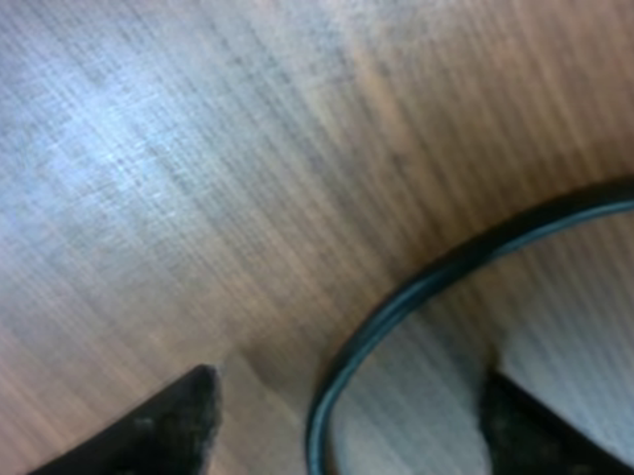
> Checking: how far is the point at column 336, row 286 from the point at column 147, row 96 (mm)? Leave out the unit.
56
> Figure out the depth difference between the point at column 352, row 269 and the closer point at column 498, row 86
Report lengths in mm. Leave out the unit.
20
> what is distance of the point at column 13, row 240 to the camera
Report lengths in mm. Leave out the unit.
113
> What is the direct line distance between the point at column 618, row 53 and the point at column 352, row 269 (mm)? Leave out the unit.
63
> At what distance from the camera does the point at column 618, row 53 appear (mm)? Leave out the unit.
67
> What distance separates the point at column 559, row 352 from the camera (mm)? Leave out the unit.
88
